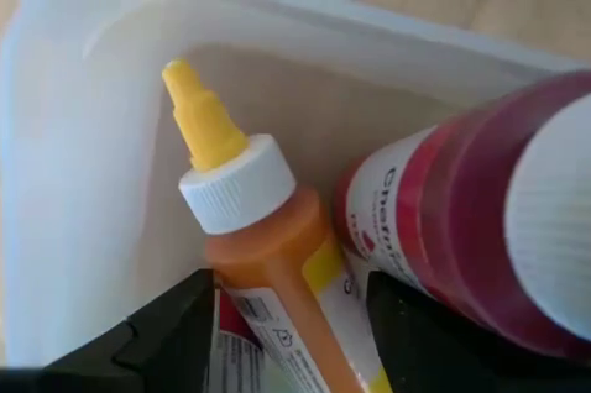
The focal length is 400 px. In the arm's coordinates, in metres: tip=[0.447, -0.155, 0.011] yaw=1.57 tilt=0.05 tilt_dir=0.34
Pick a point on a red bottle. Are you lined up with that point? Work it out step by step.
Red bottle: pixel (482, 211)
Going straight down, the gripper lands at: (297, 288)
Error right in the picture ~ 0.020 m
Error up in the picture ~ 0.039 m
Picture right, in the arm's axes = (cos(yaw), sin(yaw)) = (cos(1.57), sin(1.57)) = (0.001, 1.000)
Picture up, in the arm's axes = (-sin(yaw), cos(yaw)) = (-1.000, 0.001)
Move = error right * picture right + error up * picture up = 0.020 * (0.001, 1.000) + 0.039 * (-1.000, 0.001) = (-0.039, 0.020) m
Target = tip + move = (0.447, -0.155) + (-0.039, 0.020) = (0.408, -0.135) m
Length of the move = sqrt((-0.039)**2 + 0.020**2) = 0.044 m
Lined up (within 0.02 m)? 0.044 >= 0.02, so no
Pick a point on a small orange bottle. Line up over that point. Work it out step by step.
Small orange bottle: pixel (272, 258)
Going straight down, the gripper lands at: (297, 288)
Error right in the picture ~ -0.008 m
Error up in the picture ~ 0.016 m
Picture right, in the arm's axes = (cos(yaw), sin(yaw)) = (cos(1.57), sin(1.57)) = (0.001, 1.000)
Picture up, in the arm's axes = (-sin(yaw), cos(yaw)) = (-1.000, 0.001)
Move = error right * picture right + error up * picture up = -0.008 * (0.001, 1.000) + 0.016 * (-1.000, 0.001) = (-0.016, -0.008) m
Target = tip + move = (0.447, -0.155) + (-0.016, -0.008) = (0.431, -0.163) m
Length of the move = sqrt((-0.016)**2 + (-0.008)**2) = 0.018 m
Lined up before moving (within 0.02 m)? 0.018 < 0.02, so yes
